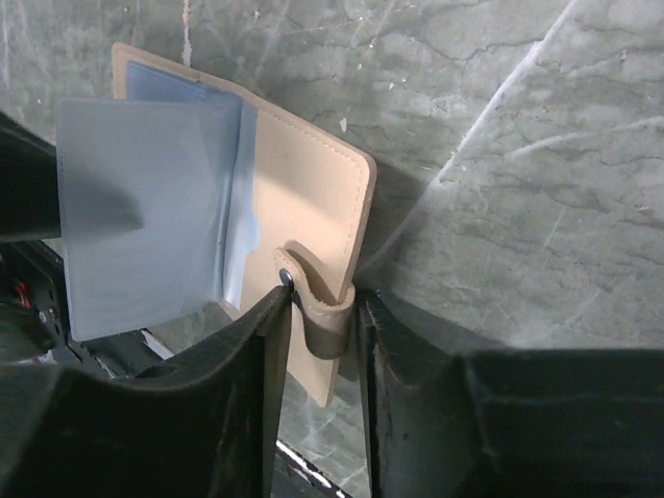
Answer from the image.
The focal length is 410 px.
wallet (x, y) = (x=312, y=198)
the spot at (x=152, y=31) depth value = 7.1 inches
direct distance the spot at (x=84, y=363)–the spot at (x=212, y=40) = 11.6 inches
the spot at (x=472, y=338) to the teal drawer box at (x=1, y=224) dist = not in the image
